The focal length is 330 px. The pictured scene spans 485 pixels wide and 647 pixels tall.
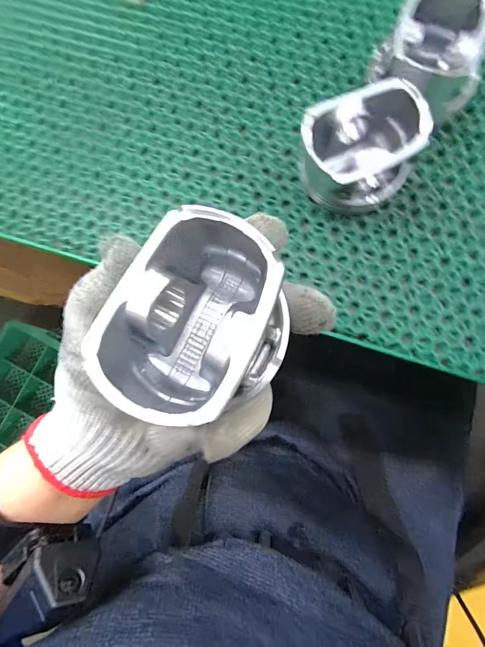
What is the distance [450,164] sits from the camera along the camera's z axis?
0.255 metres

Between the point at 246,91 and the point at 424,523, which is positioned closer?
the point at 246,91

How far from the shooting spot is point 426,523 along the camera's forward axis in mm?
350

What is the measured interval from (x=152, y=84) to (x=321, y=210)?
17.7 cm

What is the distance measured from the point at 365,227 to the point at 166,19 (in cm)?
24.5

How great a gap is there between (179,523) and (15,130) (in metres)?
0.359

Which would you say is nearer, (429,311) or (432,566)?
(429,311)

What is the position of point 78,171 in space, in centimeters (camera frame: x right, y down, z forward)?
(-13.5, -12.5, 27.4)

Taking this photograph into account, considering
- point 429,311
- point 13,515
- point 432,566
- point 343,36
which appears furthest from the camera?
point 432,566

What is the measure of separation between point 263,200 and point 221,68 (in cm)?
12.1

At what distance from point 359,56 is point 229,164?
13.6cm

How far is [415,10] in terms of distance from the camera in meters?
0.224

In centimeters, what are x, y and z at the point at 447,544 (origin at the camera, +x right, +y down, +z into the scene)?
(21.8, 23.5, 35.6)

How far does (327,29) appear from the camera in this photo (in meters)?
0.276

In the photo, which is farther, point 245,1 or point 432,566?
point 432,566

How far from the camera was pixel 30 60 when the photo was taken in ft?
0.954

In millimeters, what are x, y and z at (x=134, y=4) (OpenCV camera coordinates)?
(-93, -276, 289)

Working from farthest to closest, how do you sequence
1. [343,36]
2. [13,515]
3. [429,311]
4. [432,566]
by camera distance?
[432,566] → [343,36] → [429,311] → [13,515]

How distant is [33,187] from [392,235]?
290 mm

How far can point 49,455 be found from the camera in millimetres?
169

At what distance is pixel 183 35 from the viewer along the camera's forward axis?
28.2 cm

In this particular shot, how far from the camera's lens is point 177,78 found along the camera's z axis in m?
0.278

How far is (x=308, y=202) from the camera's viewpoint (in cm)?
26.0
